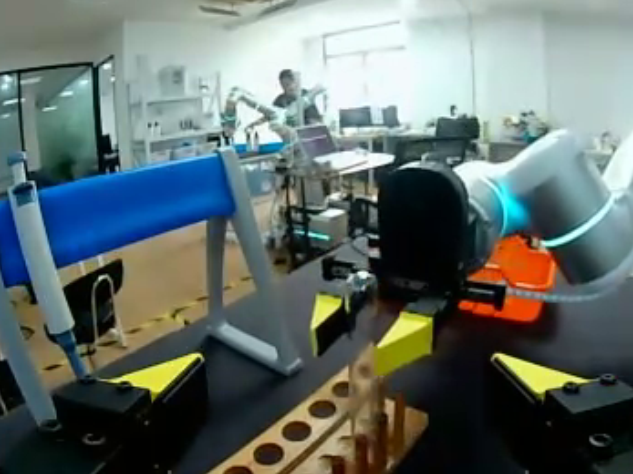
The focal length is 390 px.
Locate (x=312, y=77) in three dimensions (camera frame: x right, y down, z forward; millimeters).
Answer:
(-93, -2780, 6374)

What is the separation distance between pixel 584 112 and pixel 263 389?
5168mm

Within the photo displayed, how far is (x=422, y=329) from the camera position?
22.3 cm

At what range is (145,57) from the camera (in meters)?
4.195

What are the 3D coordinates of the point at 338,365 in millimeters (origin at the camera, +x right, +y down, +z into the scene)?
(26, 163, 472)

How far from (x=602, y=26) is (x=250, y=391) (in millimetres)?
5460

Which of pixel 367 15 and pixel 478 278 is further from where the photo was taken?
pixel 367 15

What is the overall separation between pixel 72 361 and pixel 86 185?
0.154 metres

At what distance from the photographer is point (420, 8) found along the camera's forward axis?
4.376m

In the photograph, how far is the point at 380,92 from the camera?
5.832 m

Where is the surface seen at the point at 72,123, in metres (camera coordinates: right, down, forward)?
(-3.721, -1.652, 4.821)

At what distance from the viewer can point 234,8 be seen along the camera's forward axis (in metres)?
4.205

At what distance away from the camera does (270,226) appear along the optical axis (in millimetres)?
3364

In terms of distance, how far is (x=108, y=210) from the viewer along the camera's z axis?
1.041 feet

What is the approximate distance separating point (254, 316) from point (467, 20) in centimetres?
536.8

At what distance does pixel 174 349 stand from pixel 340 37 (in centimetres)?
643.2

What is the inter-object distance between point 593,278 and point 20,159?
1.835 feet

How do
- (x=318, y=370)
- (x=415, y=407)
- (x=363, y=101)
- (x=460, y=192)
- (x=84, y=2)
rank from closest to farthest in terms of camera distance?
(x=460, y=192) → (x=415, y=407) → (x=318, y=370) → (x=84, y=2) → (x=363, y=101)

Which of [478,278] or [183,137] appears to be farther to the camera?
[183,137]

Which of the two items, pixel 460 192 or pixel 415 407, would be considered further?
pixel 415 407

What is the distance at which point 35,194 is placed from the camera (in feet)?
0.800

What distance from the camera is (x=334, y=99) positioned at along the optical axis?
6.325m

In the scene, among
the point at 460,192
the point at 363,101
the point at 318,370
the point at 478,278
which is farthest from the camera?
the point at 363,101
